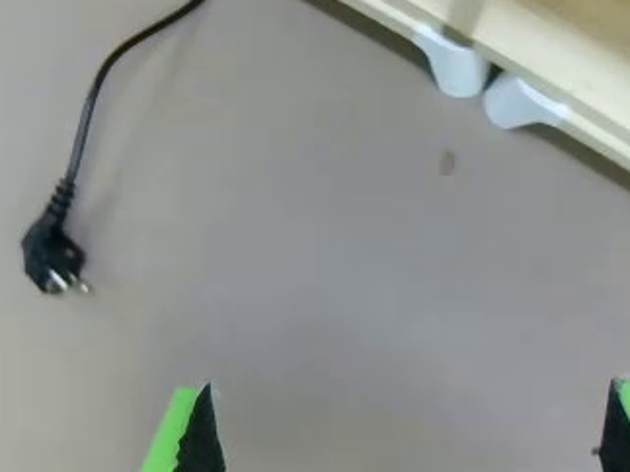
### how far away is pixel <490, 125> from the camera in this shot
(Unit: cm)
45.1 cm

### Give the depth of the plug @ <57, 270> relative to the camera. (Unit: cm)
42.4 cm

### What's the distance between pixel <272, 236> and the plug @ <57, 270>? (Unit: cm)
13.7 cm

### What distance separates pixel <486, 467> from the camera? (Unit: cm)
40.7 cm

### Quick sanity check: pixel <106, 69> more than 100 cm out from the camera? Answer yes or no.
no

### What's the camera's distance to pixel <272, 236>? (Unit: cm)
44.3 cm

